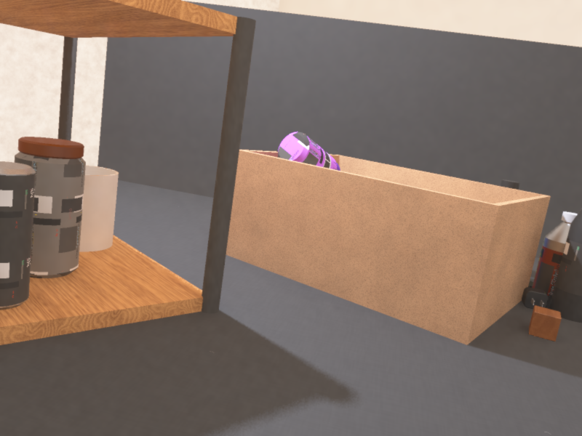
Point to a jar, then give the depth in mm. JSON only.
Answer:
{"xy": [54, 203], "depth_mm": 566}

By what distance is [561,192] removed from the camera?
132.6cm

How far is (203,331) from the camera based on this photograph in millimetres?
552

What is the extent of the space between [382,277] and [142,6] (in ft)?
1.40

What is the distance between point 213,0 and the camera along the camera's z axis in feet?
14.53

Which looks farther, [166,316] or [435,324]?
[435,324]

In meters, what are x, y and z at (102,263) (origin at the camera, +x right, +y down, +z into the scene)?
(-0.239, 0.058, 0.664)

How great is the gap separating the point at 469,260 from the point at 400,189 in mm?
121

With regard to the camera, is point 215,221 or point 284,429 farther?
point 215,221

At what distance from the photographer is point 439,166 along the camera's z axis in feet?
4.52

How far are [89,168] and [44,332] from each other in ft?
1.08

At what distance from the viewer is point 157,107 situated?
1.51 metres

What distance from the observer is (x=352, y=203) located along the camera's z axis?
2.304 ft

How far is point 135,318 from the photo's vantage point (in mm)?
549

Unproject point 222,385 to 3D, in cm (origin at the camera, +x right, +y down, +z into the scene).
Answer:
(-5.9, 14.4, 45.2)

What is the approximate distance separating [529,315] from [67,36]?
2.860 ft

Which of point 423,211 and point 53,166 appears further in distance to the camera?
point 423,211

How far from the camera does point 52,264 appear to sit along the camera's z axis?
58.0 cm
